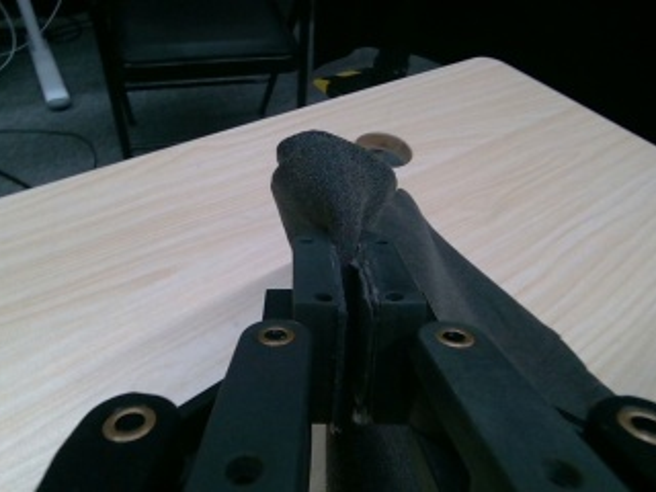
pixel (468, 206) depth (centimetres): 34.6
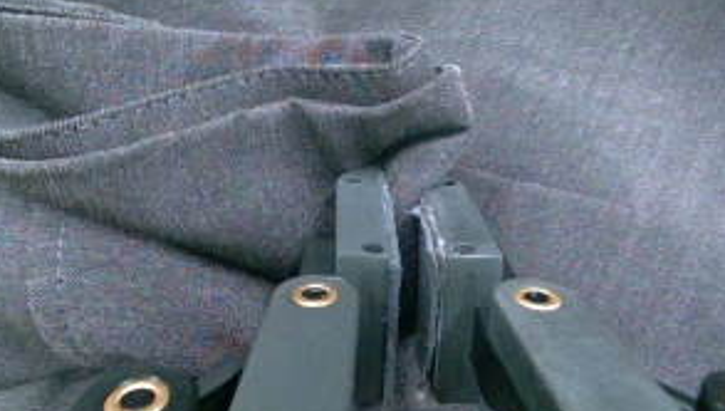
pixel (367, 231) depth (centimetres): 8.4
